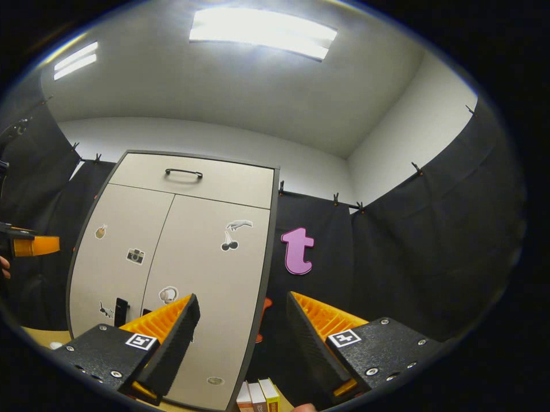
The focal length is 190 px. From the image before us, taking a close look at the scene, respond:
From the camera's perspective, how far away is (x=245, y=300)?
36.2 cm

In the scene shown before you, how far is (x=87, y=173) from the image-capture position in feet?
2.244

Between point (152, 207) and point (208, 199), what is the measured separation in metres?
0.160

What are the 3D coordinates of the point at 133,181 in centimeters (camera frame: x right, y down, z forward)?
(-40.7, -8.6, 41.6)

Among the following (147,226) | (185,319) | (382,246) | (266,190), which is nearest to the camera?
(185,319)

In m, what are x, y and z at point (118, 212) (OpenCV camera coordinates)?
(-0.407, 0.016, 0.354)

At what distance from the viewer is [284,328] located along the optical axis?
26.23 inches

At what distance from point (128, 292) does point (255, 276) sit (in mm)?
315

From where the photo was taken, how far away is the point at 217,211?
460mm

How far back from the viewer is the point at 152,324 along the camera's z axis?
0.067 metres

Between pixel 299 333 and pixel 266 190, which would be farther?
pixel 266 190

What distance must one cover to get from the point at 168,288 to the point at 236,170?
1.428 ft

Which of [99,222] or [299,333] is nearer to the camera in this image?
[299,333]

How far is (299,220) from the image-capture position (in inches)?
41.30

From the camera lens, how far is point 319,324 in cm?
9.0

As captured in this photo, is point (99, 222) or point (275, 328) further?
point (275, 328)

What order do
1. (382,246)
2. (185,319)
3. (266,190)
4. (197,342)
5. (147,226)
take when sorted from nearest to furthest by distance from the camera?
(185,319) < (197,342) < (147,226) < (266,190) < (382,246)

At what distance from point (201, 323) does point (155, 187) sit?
1.394 feet

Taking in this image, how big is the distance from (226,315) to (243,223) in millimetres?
261

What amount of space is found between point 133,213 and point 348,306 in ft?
3.533

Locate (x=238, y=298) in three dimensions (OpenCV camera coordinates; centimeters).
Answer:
(-7.4, 23.7, 36.0)

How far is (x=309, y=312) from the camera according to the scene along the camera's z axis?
10.7cm

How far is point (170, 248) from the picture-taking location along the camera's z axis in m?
0.369
